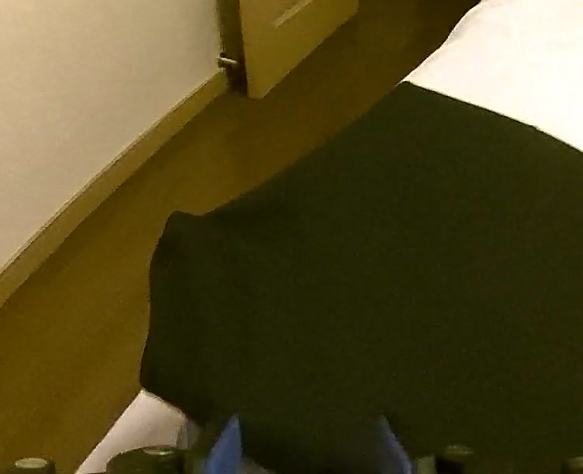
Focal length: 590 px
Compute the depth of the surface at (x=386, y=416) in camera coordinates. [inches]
approximately 7.9 in

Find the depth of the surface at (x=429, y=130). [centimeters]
approximately 28.7 cm

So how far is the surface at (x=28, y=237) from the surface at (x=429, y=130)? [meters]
approximately 1.243 m

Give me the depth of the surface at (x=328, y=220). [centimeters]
approximately 25.2 cm

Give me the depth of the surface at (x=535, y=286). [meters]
approximately 0.231 m

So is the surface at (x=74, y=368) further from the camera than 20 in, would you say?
yes

